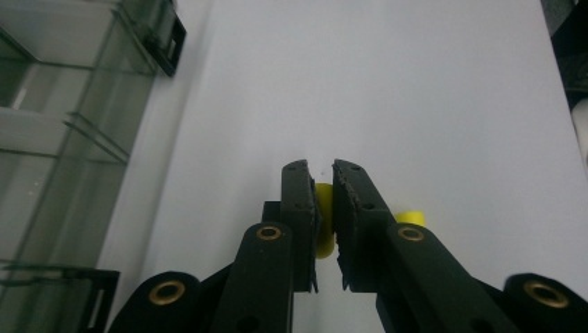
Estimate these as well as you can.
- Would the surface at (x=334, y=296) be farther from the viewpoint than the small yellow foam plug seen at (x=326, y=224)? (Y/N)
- Y
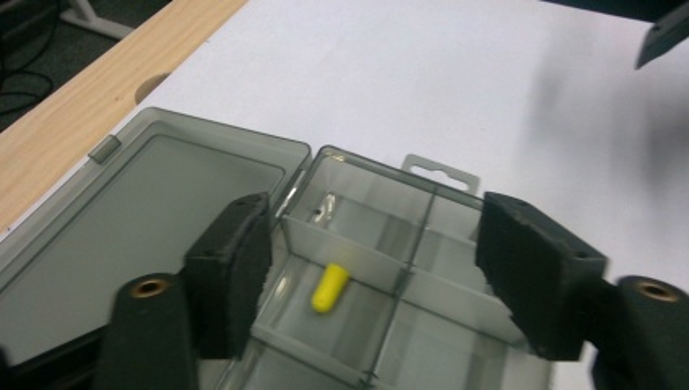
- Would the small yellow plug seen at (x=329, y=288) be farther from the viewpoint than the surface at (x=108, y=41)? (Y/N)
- N
